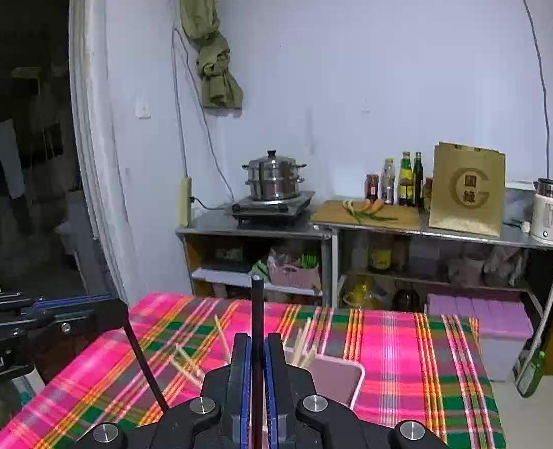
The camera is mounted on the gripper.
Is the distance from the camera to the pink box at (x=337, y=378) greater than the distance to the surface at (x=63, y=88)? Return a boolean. False
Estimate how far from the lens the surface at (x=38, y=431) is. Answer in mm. 314 millimeters.
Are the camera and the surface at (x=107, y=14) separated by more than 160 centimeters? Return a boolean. False
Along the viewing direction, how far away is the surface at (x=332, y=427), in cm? 6 centimeters.
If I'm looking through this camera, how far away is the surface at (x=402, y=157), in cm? 145 centimeters.
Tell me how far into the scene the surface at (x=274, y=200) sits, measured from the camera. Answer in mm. 1379 millimeters.
